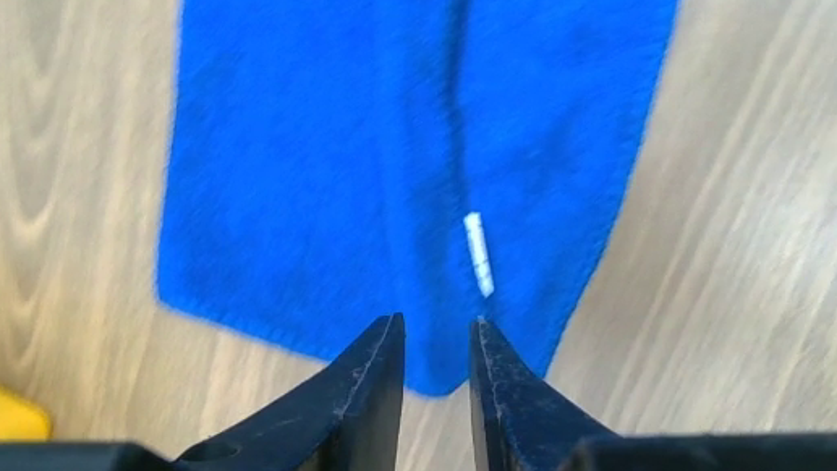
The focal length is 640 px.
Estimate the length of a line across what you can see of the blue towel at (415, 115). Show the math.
Real span: about 14.9 cm
Edges: (178, 97), (641, 134)
Span in pixels = sqrt((641 - 178)^2 + (134 - 97)^2) = 464 px
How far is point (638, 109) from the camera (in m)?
0.173
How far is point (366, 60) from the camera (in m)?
0.190
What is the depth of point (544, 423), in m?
0.084
